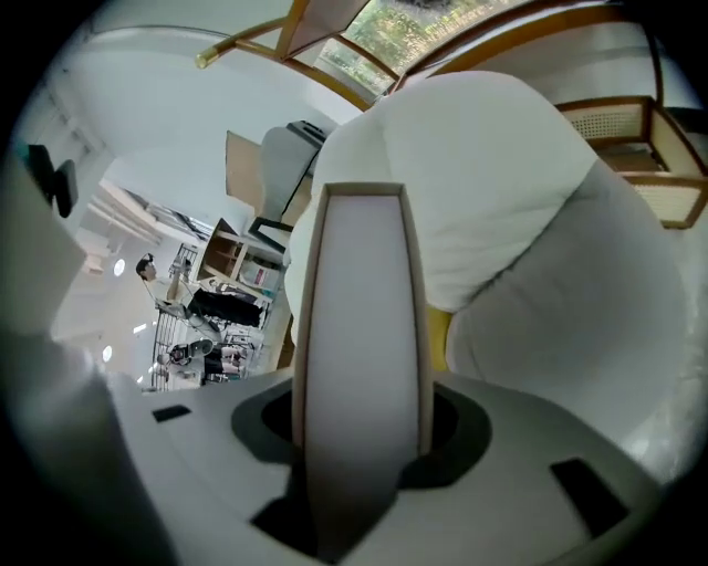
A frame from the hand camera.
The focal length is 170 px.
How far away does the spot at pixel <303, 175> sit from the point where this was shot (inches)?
28.2
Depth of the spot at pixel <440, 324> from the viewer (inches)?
11.8
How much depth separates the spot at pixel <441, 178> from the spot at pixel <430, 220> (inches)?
1.7
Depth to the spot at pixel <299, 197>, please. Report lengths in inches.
34.1
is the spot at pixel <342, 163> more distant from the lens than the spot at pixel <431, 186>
Yep.
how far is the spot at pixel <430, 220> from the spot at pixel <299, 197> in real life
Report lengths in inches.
35.4
